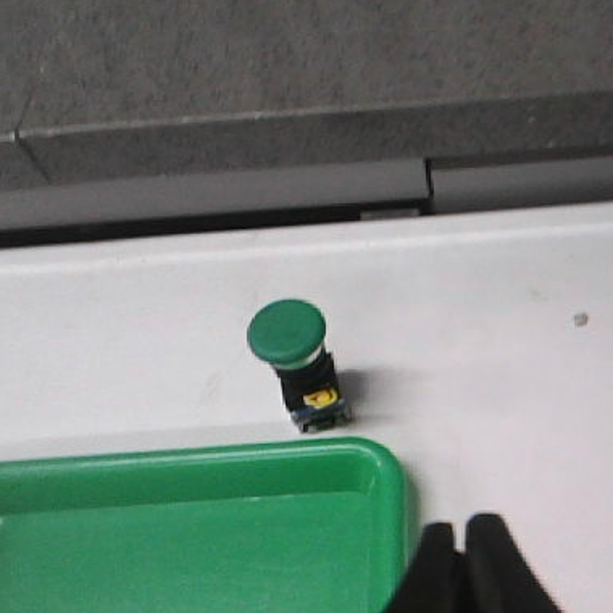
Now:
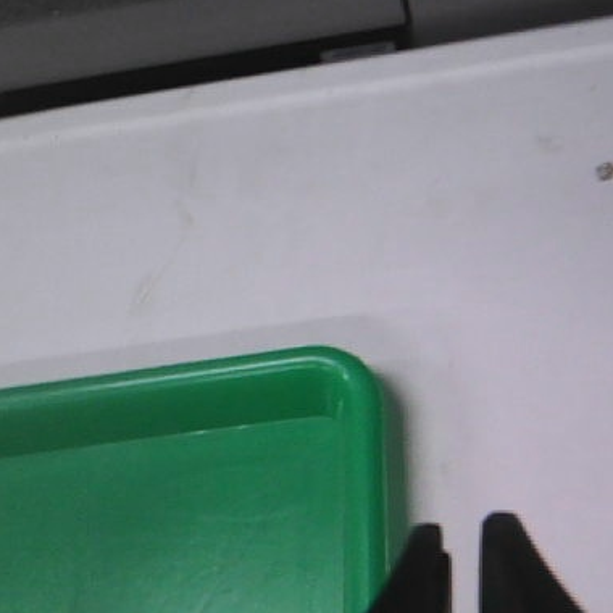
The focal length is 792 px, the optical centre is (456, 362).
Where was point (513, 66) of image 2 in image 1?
[512, 235]
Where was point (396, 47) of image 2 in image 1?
[419, 213]
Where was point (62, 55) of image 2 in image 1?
[158, 199]
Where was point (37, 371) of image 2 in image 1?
[121, 445]
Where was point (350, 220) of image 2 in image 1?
[381, 341]
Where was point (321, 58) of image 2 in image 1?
[361, 217]
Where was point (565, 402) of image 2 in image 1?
[544, 491]
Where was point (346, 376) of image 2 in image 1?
[378, 462]
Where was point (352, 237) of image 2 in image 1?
[382, 355]
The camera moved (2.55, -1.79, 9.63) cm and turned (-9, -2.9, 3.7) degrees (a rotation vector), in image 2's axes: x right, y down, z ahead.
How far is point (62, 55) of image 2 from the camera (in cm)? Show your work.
Same point in image 1: (158, 199)
Lens distortion: small
Without the rotation = (158, 199) rotated by (9, 2.9, -3.7) degrees = (177, 88)
Shift in x = 177 - 62 = 115 px
Pixels from centre = 177 - 456 = -279 px
Depth = (focal length * move right - pixels from centre * move ahead) / shift = (792 * 2.55 - (-279) * 9.63) / 115 = (2019.6 - (-2686.77)) / 115 = 4706.37 / 115 = 40.9 cm
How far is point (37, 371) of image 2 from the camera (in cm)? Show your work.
Same point in image 1: (121, 445)
Lens distortion: small
Without the rotation = (121, 445) rotated by (9, 2.9, -3.7) degrees = (171, 340)
Shift in x = 171 - 37 = 134 px
Pixels from centre = 171 - 456 = -285 px
Depth = (focal length * move right - pixels from centre * move ahead) / shift = (792 * 2.55 - (-285) * 9.63) / 134 = (2019.6 - (-2744.55)) / 134 = 4764.15 / 134 = 35.6 cm
